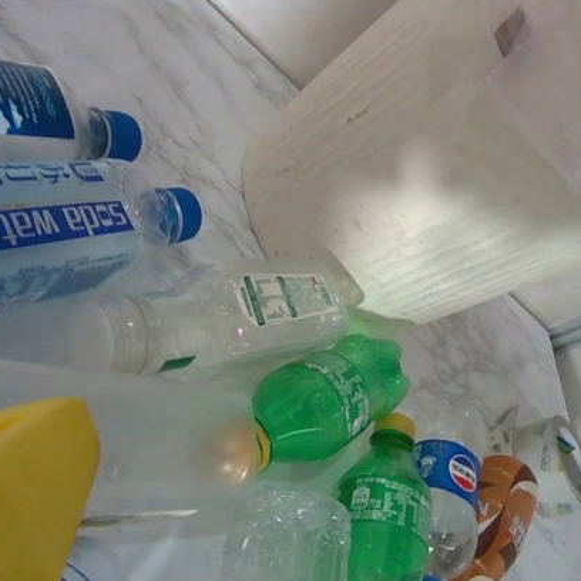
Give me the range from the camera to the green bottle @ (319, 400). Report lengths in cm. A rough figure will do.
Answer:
About 32 cm.
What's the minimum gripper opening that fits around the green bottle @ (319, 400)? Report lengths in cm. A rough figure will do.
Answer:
About 6 cm.
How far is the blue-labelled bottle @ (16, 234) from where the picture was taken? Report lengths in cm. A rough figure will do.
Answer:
About 22 cm.
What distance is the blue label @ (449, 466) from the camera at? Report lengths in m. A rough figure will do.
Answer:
About 0.40 m.
